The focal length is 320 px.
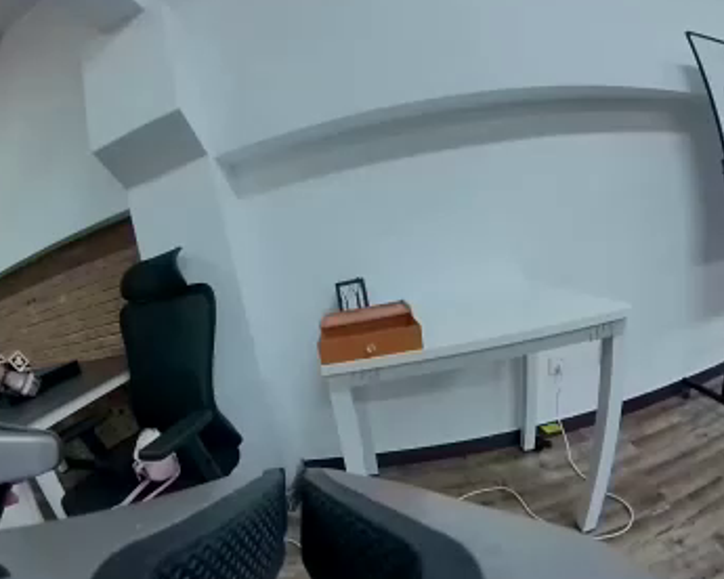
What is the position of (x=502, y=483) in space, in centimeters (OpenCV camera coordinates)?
(67.6, 85.9, 130.0)

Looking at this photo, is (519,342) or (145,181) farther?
(145,181)

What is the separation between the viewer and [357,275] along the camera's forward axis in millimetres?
1394

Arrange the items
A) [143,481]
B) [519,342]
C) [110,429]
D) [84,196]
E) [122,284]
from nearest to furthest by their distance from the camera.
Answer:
[519,342]
[143,481]
[122,284]
[84,196]
[110,429]

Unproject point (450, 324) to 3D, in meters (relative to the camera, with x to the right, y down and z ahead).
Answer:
(0.268, 0.102, 0.972)

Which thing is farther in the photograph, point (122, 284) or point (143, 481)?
point (122, 284)

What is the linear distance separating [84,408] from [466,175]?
2389mm

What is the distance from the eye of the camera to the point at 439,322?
1003 millimetres

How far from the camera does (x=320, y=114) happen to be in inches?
45.87

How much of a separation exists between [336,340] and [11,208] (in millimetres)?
2208

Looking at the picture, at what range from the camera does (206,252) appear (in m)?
1.172

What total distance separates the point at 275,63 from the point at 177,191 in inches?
26.52

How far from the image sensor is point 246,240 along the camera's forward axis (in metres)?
1.323

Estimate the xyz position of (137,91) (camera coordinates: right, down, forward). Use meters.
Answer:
(-0.821, -0.799, 0.929)

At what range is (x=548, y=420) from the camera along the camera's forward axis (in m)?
1.492

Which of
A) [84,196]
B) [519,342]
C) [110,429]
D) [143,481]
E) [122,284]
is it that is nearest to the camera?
[519,342]

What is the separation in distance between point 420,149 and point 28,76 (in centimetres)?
238.8

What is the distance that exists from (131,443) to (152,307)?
616 millimetres

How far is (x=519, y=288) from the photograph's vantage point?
1329mm

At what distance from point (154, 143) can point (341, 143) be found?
77.6 centimetres

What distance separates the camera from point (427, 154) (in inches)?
52.84

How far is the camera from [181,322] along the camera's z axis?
3.431 ft

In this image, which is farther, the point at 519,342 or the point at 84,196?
the point at 84,196
